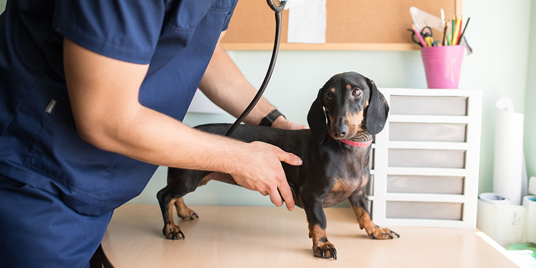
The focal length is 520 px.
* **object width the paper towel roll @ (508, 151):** 0.07 meters
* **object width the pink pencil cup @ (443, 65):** 0.09 meters
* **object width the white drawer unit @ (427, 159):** 0.25 meters
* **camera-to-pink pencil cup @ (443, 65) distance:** 1.22 meters
